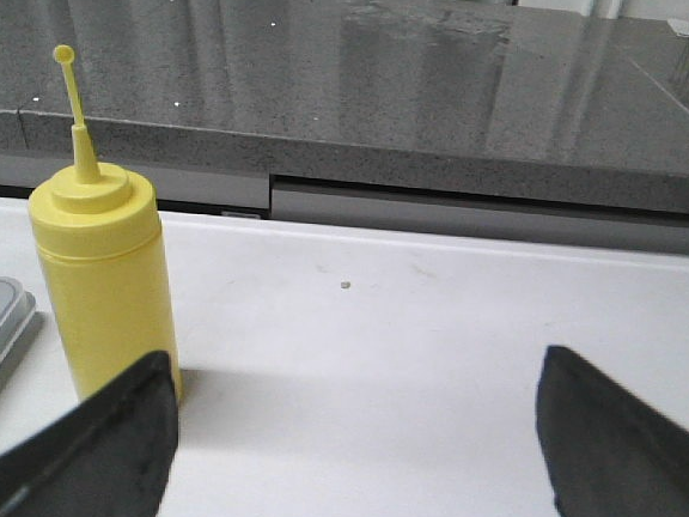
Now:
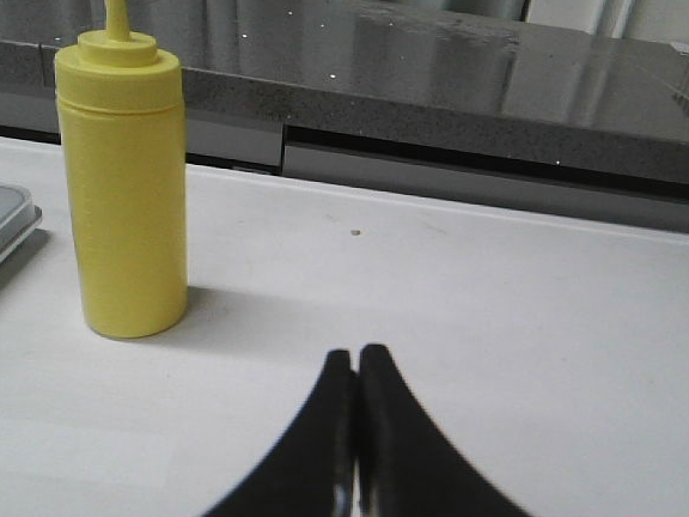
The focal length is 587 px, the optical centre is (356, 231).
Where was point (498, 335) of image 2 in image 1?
[485, 402]
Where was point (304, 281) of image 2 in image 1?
[295, 351]
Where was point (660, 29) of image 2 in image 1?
[657, 5]
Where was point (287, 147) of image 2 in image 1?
[274, 191]
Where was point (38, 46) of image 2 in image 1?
[17, 112]
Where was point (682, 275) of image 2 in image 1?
[670, 310]
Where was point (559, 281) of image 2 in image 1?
[547, 328]
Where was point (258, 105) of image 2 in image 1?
[243, 157]
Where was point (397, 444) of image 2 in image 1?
on the gripper
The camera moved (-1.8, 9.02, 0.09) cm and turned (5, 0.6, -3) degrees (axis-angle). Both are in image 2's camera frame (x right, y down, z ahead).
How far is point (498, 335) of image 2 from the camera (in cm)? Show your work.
Match in image 1: (485, 402)
Lens distortion: small
Corrected for the turn = (485, 402) rotated by (-5, -0.6, 3) degrees = (472, 465)
Disparity in y = 465 - 335 = 130 px
Pixels from centre = 465 - 231 = 234 px
Depth = (focal length * move down - pixels from centre * move ahead) / disparity = (587 * 9.02 - 234 * 0.09) / 130 = (5294.74 - 21.06) / 130 = 5273.68 / 130 = 40.6 cm
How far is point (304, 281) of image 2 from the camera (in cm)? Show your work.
Match in image 1: (295, 351)
Lens distortion: small
Corrected for the turn = (295, 351) rotated by (-5, -0.6, 3) degrees = (280, 402)
Disparity in y = 402 - 281 = 121 px
Pixels from centre = 402 - 231 = 171 px
Depth = (focal length * move down - pixels from centre * move ahead) / disparity = (587 * 9.02 - 171 * 0.09) / 121 = (5294.74 - 15.39) / 121 = 5279.35 / 121 = 43.6 cm
